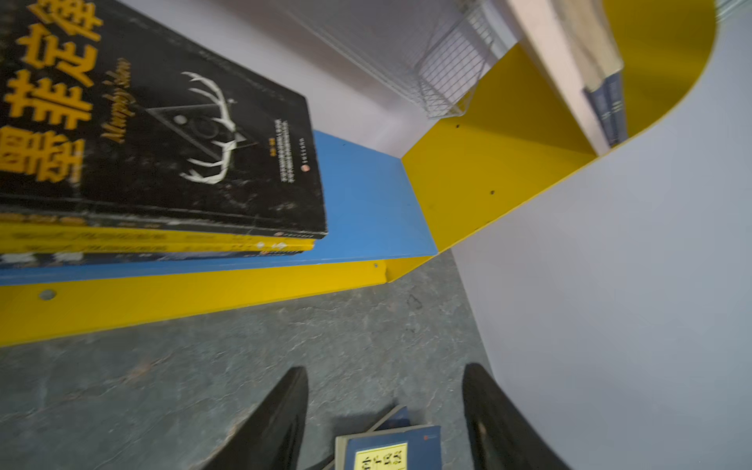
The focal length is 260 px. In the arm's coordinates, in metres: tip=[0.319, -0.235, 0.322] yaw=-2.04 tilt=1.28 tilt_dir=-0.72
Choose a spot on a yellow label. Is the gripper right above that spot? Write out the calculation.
Yellow label: at (395, 454)
Going straight down, the gripper lands at: (185, 448)
Offset right in the image: about 0.255 m
Offset up in the image: about 0.001 m
Image right, in the arm's axes = (cos(yaw), sin(yaw)) = (cos(-2.04), sin(-2.04)) = (-0.452, -0.892)
Image up, in the arm's axes = (-sin(yaw), cos(yaw)) = (0.892, -0.452)
Move = offset right * image right + offset up * image up = 0.255 * (-0.452, -0.892) + 0.001 * (0.892, -0.452) = (-0.114, -0.228) m
Target = tip + move = (0.319, -0.235) + (-0.114, -0.228) = (0.205, -0.463) m
Distance to move = sqrt((-0.114)^2 + (-0.228)^2) = 0.255 m
Lined up (within 0.02 m)? 0.255 >= 0.02, so no
